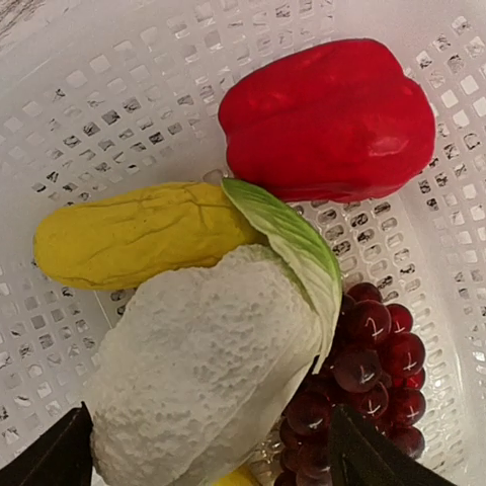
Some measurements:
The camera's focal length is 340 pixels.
[request] Along the approach vector, what's the offset from the TCP to the basket @ [57, 103]? Measure in centimetres.
[reply] around 6.3 centimetres
[request] Which vertical way does the arm shift, in its camera's picture, to aim straight at the basket @ [57, 103]?
[reply] up
[request] For the basket @ [57, 103], what's the left/right correction for the gripper? Measure in centimetres.
[reply] left: 5.8 centimetres
